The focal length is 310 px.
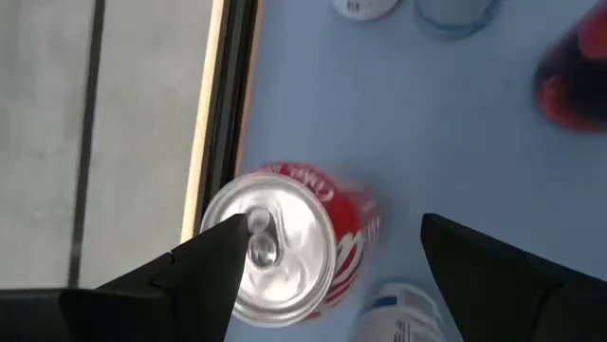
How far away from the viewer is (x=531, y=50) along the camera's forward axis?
0.186 metres

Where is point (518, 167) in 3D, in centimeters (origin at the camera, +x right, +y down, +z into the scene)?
(13.0, -0.3, 18.6)

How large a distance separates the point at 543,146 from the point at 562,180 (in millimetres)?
22

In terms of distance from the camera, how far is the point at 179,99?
1239 mm

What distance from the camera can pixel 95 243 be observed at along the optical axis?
1388 millimetres

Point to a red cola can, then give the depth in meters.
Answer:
(284,241), 0.095 meters

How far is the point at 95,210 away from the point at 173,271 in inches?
64.22

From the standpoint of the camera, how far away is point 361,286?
211 millimetres

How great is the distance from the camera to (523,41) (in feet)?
0.616

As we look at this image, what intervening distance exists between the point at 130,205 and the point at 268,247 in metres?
1.439

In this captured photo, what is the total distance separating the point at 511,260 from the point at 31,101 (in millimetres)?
2100

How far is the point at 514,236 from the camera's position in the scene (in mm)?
184

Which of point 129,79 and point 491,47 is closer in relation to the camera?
point 491,47

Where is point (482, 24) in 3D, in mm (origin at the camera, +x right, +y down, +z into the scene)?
(114, -95, 195)

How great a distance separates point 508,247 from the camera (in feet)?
0.253

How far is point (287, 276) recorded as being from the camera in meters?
0.095

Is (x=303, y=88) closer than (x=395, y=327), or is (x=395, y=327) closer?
(x=395, y=327)
